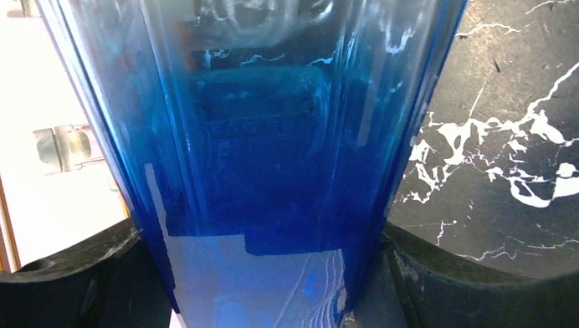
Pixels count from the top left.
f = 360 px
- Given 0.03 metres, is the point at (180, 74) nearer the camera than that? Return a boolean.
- False
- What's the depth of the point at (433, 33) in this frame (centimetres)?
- 7.3 centimetres.
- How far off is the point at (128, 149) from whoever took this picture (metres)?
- 0.076 metres.
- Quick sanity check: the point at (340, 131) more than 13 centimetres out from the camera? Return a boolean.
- False
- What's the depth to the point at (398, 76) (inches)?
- 3.0 inches.
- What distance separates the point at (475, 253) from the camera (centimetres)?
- 24.8 centimetres.
